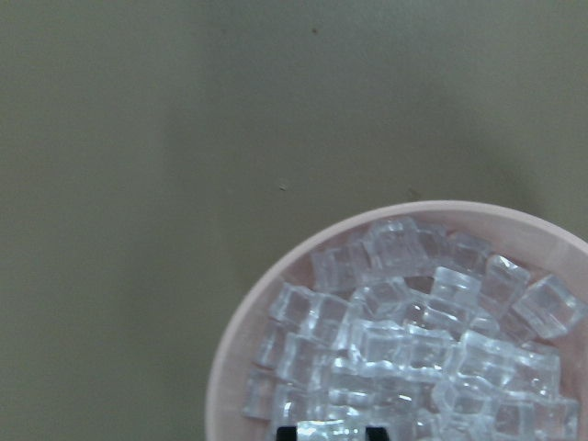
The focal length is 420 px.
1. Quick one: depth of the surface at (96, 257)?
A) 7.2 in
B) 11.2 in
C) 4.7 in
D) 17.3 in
B
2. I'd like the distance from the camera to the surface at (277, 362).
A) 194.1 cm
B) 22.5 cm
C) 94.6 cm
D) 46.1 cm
B
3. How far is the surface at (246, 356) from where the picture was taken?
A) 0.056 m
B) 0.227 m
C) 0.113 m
B
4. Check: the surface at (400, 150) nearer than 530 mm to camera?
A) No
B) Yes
B
